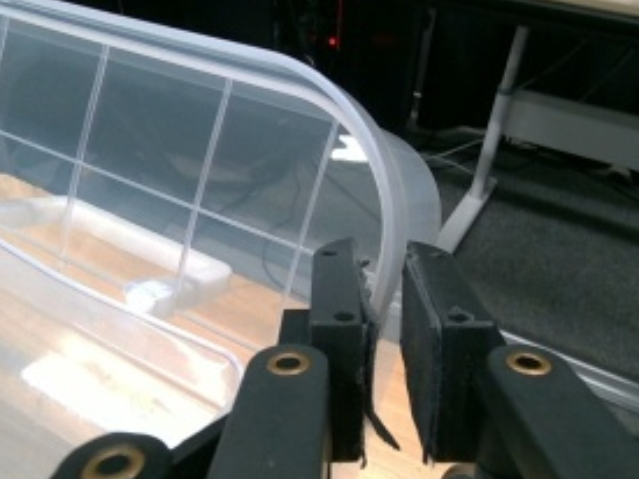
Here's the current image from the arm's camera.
the depth at the spot at pixel column 249, row 449? A rough figure will do. 6 centimetres.
Between the spot at pixel column 607, row 375 and the spot at pixel column 447, row 198, how far is it? A rough figure will do. 71 centimetres.
So how far away from us is the spot at pixel column 447, row 198 in this picture? A rough figure will do. 162 centimetres.
camera to the spot at pixel column 458, row 475 distance pls
A rough figure will do. 30 centimetres.
Tell me how far it is between the spot at pixel column 572, row 45 and the spot at pixel column 363, row 475. A rough figure will do. 149 centimetres.
